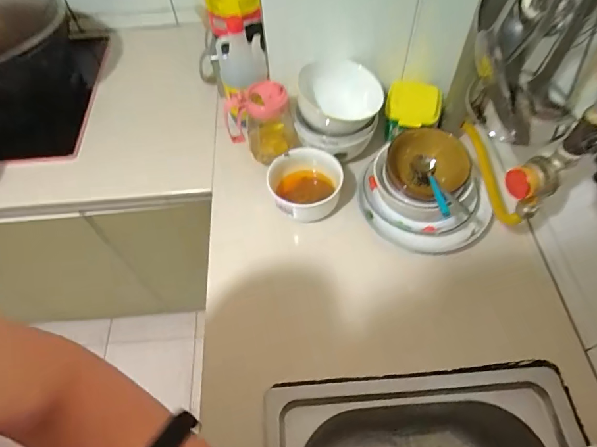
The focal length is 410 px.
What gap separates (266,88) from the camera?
693 millimetres

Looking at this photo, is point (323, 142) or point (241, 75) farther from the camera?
point (241, 75)

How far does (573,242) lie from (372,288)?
329mm

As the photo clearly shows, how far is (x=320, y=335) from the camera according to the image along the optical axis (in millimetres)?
679

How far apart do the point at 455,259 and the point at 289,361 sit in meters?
0.320

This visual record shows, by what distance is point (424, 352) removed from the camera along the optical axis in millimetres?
690

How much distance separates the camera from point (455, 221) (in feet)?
2.189

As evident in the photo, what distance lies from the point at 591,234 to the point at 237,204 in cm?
63.8

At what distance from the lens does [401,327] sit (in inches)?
27.09

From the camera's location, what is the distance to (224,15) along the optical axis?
79.1cm

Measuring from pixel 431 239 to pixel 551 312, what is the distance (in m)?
0.231

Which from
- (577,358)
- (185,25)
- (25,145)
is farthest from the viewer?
(185,25)

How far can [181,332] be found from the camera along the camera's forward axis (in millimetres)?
1370

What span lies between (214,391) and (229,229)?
36.0cm

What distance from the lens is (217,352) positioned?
65.6 cm

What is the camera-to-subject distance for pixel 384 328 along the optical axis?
2.252 feet

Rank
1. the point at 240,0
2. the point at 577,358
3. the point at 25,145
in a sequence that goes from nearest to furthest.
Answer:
the point at 577,358
the point at 240,0
the point at 25,145

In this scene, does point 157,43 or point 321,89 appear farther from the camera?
point 157,43

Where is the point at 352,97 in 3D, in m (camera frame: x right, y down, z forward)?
(0.096, -0.225, 0.730)

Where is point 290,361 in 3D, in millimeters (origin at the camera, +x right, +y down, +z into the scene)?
(-13, 228, 674)

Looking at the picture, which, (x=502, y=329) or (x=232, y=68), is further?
(x=232, y=68)

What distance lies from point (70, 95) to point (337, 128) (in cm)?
63.9

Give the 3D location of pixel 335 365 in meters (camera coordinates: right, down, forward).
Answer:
(0.061, 0.237, 0.680)
